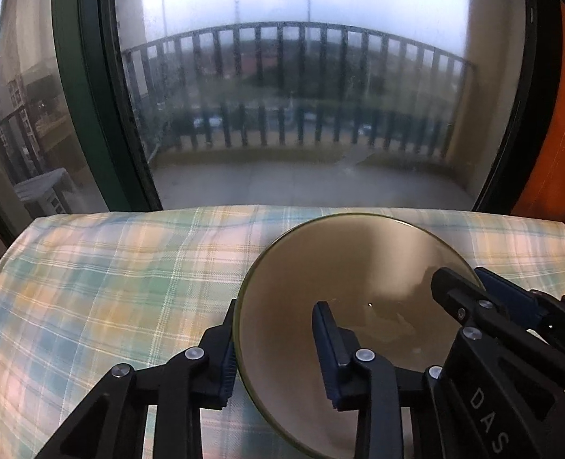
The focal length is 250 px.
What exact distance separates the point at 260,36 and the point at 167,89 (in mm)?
166

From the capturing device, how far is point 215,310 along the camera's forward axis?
0.16 metres

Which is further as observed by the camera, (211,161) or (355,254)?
(211,161)

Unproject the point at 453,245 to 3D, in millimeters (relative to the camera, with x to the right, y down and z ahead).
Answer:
(168, 13, 203)

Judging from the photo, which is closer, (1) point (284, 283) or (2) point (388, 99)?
(1) point (284, 283)

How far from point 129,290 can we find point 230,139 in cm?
29.9

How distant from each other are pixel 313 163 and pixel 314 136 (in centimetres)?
5.2

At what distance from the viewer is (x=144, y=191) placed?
1.407 ft

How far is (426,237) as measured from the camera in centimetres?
12.3

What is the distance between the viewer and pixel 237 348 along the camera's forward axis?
0.264 ft

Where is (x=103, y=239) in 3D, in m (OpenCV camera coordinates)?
(-0.184, 0.008, 0.210)

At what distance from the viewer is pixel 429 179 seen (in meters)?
0.42

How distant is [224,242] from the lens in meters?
0.21

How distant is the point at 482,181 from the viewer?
39.9 centimetres

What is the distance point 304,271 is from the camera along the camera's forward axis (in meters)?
0.13

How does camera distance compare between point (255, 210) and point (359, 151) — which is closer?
point (255, 210)

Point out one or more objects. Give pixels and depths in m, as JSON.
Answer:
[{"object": "bowl", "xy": [360, 308], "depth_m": 0.140}, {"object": "plaid cloth", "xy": [112, 284], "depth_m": 0.174}]
